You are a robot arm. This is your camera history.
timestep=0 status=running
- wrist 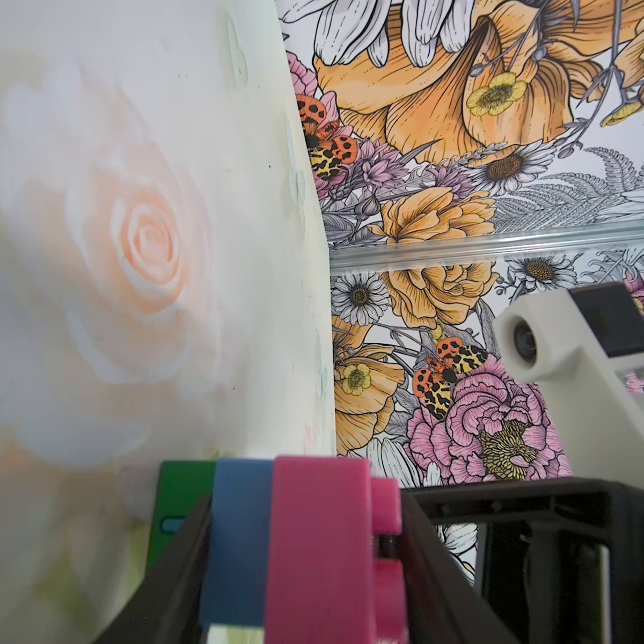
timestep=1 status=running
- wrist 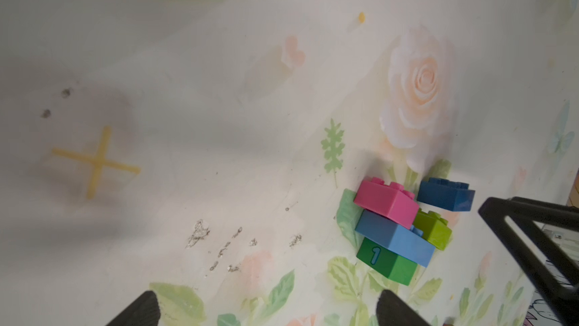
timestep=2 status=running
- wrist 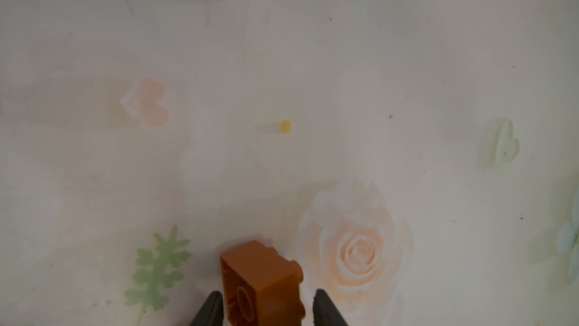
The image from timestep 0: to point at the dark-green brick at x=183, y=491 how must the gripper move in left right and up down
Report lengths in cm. Move the gripper 3.5 cm left and 0.1 cm up.
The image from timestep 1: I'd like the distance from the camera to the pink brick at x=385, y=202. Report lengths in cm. 16.2 cm, roughly.
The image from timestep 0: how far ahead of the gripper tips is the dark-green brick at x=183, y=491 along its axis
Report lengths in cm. About 0.6 cm, forward only.
